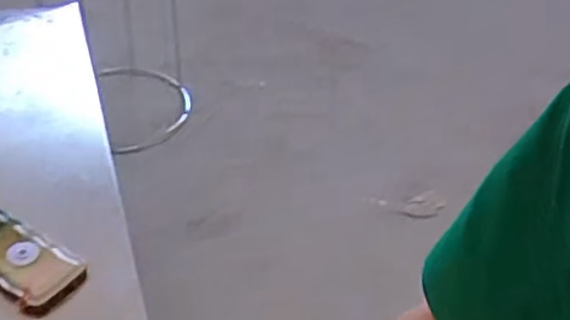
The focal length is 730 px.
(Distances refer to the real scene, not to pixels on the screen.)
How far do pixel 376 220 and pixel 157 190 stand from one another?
565 millimetres

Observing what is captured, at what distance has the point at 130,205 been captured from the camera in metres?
1.797

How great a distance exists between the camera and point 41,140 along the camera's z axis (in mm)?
1115

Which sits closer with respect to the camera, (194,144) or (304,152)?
(194,144)

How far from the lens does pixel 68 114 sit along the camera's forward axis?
116.7cm

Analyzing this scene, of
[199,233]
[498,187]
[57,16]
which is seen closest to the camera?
[498,187]

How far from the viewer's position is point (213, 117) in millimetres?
1985

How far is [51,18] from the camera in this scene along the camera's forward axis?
1319 millimetres

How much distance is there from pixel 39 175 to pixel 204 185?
2.607ft

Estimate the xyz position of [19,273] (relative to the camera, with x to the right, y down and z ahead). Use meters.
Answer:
(-0.300, 0.129, 0.825)

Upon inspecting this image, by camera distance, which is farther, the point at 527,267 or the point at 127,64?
the point at 127,64

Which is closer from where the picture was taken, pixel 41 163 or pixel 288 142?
pixel 41 163

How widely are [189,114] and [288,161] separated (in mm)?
321

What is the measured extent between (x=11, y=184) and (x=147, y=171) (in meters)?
0.713

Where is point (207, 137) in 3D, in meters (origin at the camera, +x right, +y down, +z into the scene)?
(-0.206, -0.060, 1.954)

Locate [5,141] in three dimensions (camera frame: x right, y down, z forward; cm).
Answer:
(-41.9, -2.8, 109.0)

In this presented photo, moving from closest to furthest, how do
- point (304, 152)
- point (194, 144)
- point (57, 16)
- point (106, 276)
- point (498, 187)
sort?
point (498, 187) < point (106, 276) < point (57, 16) < point (194, 144) < point (304, 152)

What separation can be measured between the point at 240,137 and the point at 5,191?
3.112 ft

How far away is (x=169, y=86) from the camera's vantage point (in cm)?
210.2

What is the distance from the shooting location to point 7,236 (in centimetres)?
87.3

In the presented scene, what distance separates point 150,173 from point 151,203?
0.076 metres

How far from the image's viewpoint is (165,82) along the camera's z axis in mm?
2113

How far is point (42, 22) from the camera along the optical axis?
51.19 inches
